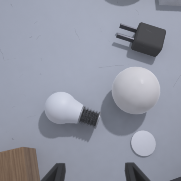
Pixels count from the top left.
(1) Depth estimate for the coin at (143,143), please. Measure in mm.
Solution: 190
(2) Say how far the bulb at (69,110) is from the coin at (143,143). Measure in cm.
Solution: 7.6
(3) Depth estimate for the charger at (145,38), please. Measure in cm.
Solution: 20.4
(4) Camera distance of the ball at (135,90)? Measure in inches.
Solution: 6.5
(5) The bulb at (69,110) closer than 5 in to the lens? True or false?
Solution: False.
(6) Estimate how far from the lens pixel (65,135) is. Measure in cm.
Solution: 19.1
